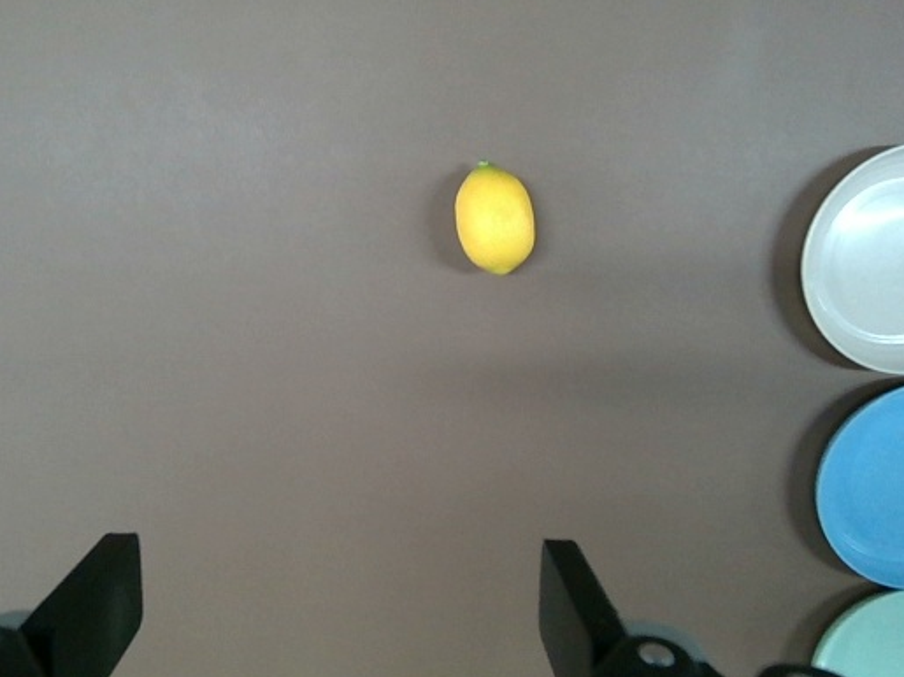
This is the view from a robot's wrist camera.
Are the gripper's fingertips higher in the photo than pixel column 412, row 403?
No.
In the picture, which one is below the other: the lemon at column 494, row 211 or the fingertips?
The fingertips.
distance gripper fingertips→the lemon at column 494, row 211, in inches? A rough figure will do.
Approximately 16 in.
